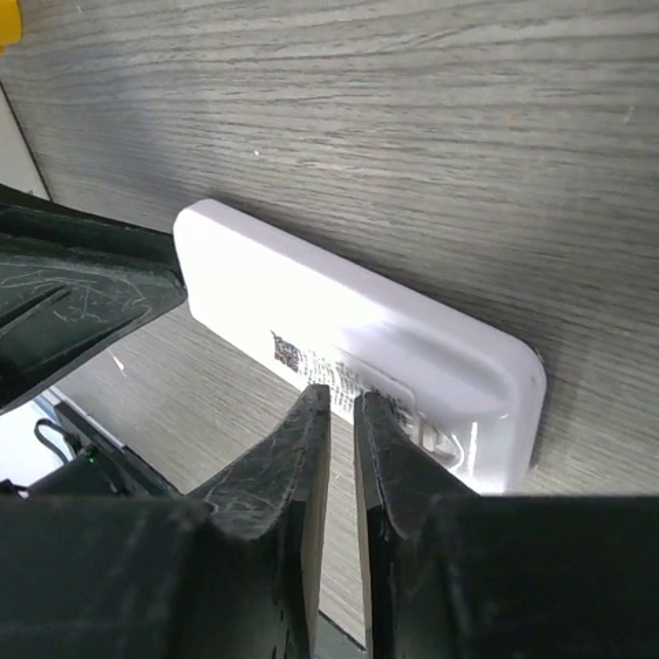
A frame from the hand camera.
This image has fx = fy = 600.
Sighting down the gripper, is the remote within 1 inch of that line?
Yep.

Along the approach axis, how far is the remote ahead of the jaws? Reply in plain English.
Close to 0.7 inches.

